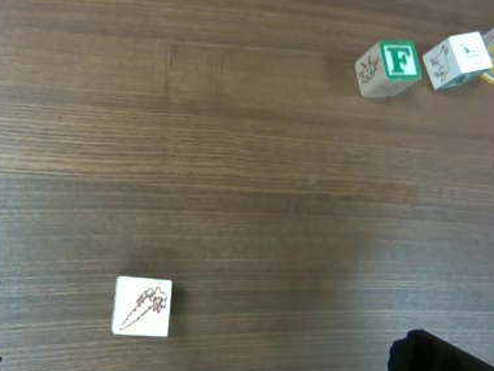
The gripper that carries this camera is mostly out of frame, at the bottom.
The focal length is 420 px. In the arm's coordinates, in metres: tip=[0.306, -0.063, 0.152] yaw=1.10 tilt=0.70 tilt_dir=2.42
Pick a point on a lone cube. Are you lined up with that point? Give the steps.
Lone cube: at (143, 306)
Spot straight below the gripper: (146, 320)
Gap right in the picture ≈ -0.001 m
Gap up in the picture ≈ 0.007 m
Picture right, in the arm's axes = (cos(yaw), sin(yaw)) = (cos(1.10), sin(1.10)) = (0.454, 0.891)
Picture up, in the arm's axes = (-sin(yaw), cos(yaw)) = (-0.891, 0.454)
Move = gap right × picture right + gap up × picture up = -0.001 × (0.454, 0.891) + 0.007 × (-0.891, 0.454) = (-0.007, 0.002) m
Goal = tip + move = (0.306, -0.063) + (-0.007, 0.002) = (0.299, -0.061) m
Length of the move = √((-0.007)² + 0.002²) = 0.007 m
Lined up (within 0.02 m)? 0.007 < 0.02, so yes
